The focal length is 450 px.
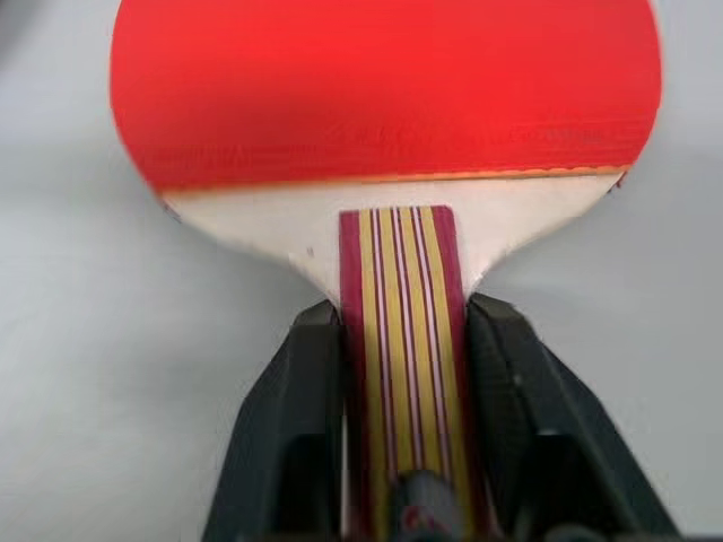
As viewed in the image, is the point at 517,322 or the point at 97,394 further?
the point at 97,394

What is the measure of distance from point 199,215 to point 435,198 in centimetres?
5.5

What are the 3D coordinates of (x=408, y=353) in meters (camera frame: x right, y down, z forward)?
(0.009, 0.015, 0.078)

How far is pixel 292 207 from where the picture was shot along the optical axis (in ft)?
0.334

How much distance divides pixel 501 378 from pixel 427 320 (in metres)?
0.020

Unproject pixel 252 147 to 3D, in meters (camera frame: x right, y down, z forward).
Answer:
(-0.024, -0.029, 0.105)

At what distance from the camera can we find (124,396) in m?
0.106

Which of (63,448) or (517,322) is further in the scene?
(63,448)

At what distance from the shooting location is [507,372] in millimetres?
64

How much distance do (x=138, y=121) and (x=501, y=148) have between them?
0.287ft

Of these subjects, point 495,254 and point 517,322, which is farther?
point 495,254

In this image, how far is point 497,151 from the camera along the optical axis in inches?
4.22

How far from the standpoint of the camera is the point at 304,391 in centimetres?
6.3

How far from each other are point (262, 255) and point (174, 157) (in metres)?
0.032

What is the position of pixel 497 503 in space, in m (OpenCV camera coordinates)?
(0.021, 0.034, 0.064)

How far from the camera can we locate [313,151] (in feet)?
0.345

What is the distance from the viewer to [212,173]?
10.4 centimetres

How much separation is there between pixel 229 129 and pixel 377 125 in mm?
35

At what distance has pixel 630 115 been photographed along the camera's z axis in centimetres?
11.3

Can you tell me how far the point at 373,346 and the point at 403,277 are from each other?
16 mm

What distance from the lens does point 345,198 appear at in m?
0.102
